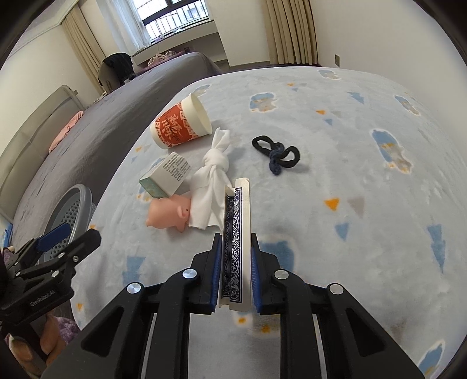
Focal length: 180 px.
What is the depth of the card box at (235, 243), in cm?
11.2
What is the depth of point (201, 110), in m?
0.263
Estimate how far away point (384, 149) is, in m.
0.172
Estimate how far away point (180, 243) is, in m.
0.176
